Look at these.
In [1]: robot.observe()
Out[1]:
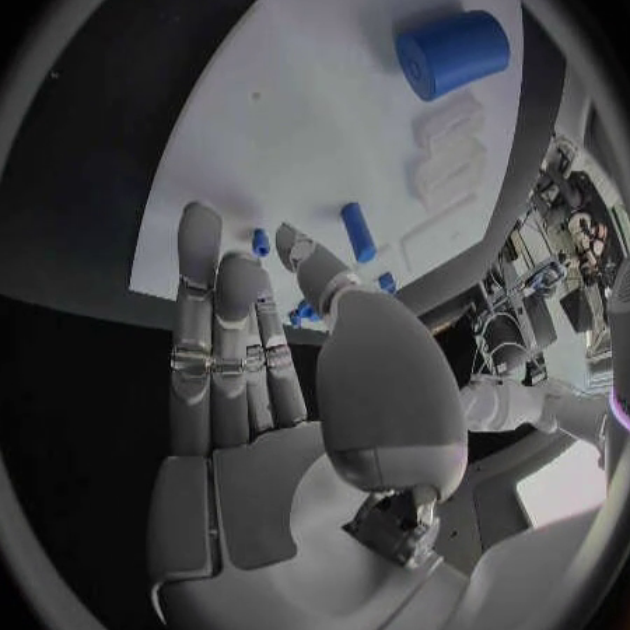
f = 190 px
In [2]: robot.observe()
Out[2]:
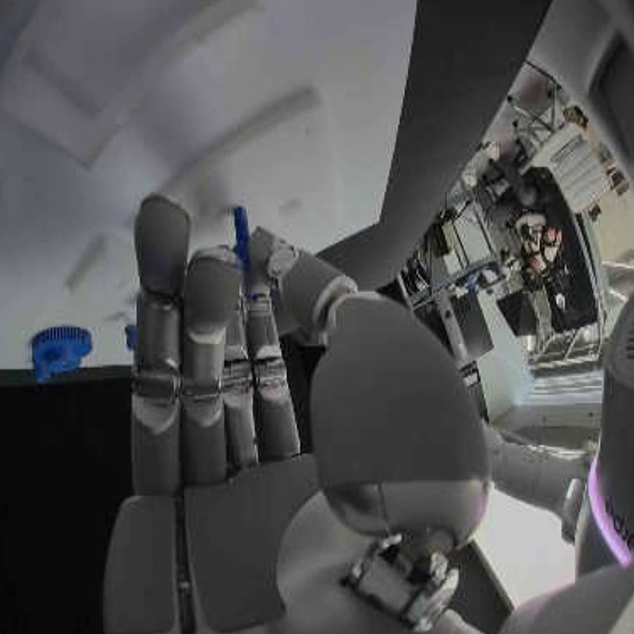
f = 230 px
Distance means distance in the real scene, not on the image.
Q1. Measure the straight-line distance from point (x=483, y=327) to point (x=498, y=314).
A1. about 2530 mm

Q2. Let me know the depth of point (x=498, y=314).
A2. about 2954 mm

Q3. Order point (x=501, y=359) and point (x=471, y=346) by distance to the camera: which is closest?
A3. point (x=471, y=346)

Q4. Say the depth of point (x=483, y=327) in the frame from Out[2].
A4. about 1201 mm

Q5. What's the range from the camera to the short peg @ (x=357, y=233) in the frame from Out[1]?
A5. about 131 mm

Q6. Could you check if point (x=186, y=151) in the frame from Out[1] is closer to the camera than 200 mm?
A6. yes

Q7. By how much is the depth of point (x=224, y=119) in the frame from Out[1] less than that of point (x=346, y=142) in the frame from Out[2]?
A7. 53 mm

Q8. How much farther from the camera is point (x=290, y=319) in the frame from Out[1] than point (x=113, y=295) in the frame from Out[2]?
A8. 174 mm

